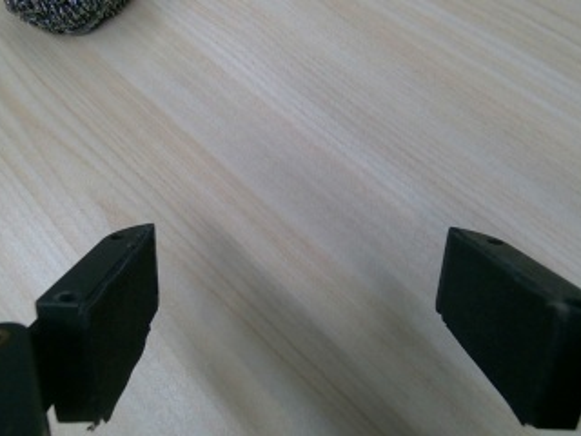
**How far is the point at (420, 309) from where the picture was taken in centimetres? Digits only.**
12.2

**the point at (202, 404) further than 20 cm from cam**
No

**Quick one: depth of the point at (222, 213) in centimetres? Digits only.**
13.2

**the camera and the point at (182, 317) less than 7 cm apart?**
No

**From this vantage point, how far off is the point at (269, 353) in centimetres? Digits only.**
12.0

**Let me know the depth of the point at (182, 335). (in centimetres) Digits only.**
12.2

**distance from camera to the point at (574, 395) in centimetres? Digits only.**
6.8

